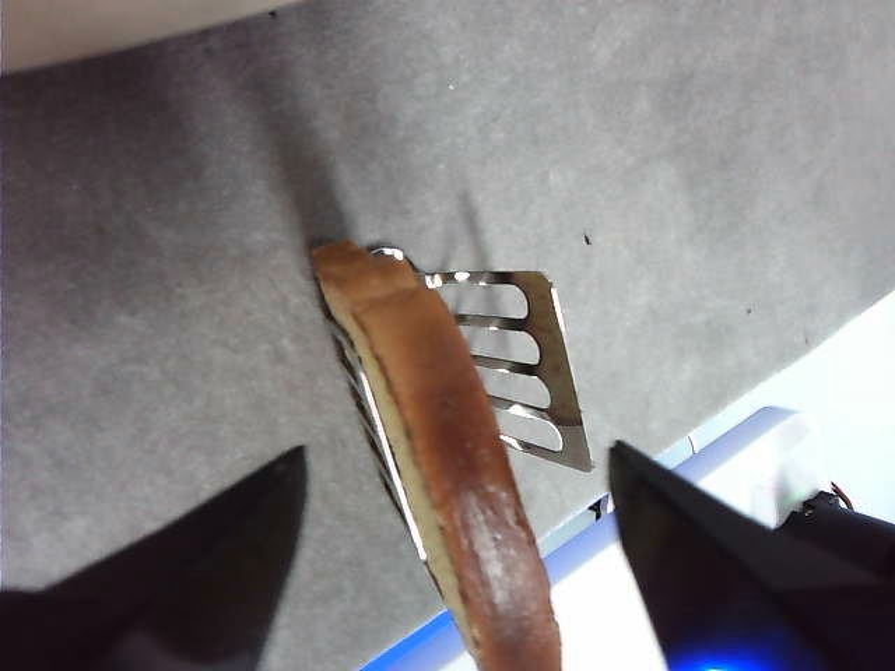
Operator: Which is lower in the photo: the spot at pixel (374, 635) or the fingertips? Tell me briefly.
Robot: The spot at pixel (374, 635) is lower in the photo.
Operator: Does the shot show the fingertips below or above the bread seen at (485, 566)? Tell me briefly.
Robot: The fingertips appear above the bread seen at (485, 566) in the shot.
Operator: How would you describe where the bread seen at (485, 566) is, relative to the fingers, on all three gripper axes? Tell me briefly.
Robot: Approximately 0.2 inches right, 0.3 inches down and 0.5 inches back.
